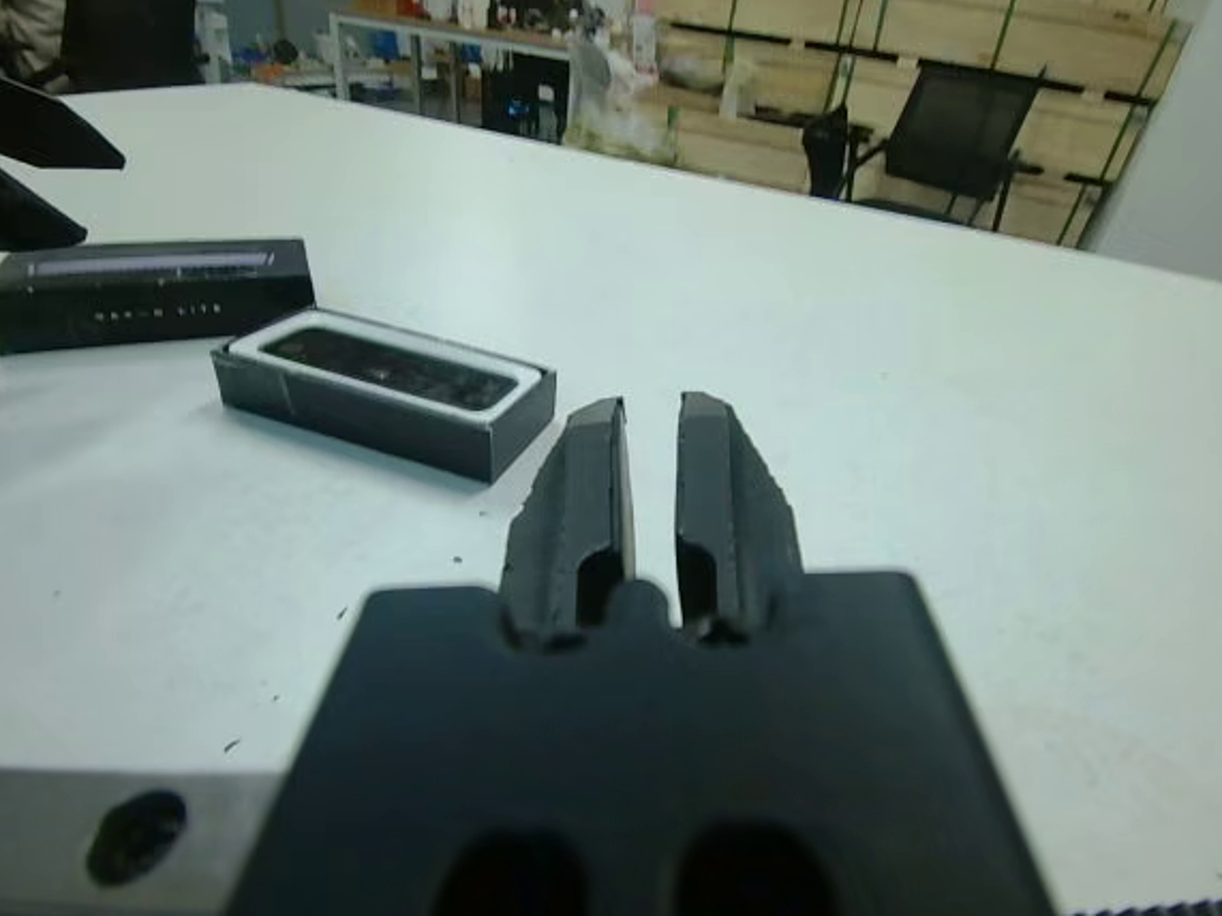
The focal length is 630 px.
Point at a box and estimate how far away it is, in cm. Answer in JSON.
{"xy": [431, 433], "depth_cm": 21.2}
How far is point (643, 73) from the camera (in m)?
2.661
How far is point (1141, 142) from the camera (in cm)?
210.4
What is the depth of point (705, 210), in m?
0.566
